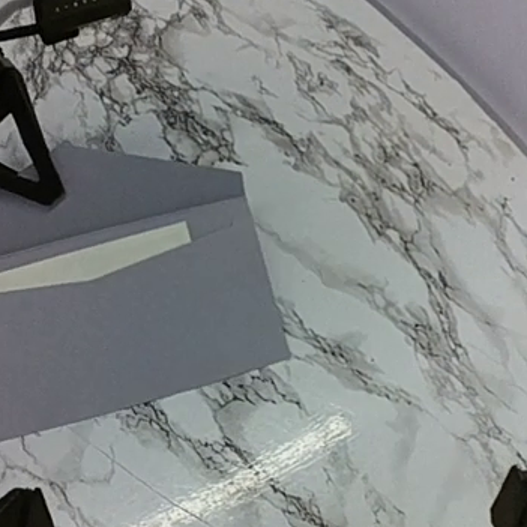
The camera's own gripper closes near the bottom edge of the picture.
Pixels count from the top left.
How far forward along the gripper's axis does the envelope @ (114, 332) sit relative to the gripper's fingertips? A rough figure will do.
20 centimetres.
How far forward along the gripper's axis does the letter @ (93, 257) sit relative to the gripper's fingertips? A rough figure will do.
22 centimetres.
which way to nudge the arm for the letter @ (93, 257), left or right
Left.
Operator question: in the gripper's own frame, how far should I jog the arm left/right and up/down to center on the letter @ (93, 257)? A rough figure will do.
Left: 10 centimetres, down: 5 centimetres.
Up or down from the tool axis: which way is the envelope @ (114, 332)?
Down.
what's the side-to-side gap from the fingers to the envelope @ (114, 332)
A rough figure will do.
Left: 9 centimetres.
